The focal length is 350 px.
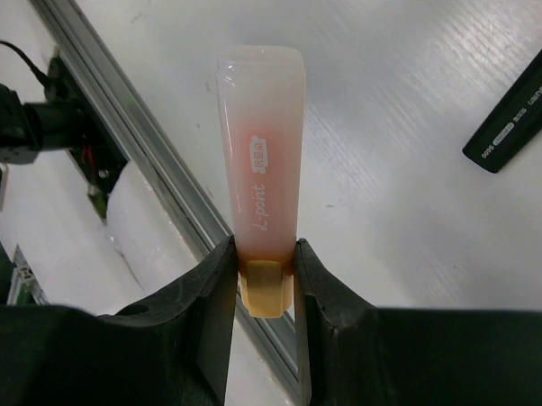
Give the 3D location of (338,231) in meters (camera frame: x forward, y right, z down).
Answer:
(0.284, 0.054, 0.023)

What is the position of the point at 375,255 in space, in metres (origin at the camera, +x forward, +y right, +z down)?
(0.268, 0.080, 0.040)

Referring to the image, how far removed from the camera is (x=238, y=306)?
0.38 meters

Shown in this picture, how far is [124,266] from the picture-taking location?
51.3cm

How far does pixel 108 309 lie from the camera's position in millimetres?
579

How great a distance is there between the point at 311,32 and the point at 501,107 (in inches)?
5.54

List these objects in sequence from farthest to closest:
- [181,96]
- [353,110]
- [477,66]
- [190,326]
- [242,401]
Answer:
[242,401]
[181,96]
[353,110]
[477,66]
[190,326]

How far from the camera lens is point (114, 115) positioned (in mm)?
443

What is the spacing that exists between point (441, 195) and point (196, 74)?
246 mm

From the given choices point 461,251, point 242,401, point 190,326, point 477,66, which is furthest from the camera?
point 242,401

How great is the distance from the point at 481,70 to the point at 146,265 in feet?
1.39

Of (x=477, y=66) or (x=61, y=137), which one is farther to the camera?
(x=61, y=137)

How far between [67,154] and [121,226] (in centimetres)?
16.0

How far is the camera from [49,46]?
1.615 feet

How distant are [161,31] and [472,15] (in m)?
0.28

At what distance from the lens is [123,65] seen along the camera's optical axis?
41.0cm

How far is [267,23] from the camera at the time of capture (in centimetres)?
28.0

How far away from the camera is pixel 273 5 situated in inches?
10.78

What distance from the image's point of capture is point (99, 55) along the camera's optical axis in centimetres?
43.7

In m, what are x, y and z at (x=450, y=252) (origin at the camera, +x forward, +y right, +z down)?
(0.234, 0.121, 0.033)

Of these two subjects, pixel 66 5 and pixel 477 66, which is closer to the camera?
pixel 477 66

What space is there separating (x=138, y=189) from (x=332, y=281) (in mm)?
382

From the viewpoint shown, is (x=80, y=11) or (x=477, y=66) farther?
(x=80, y=11)
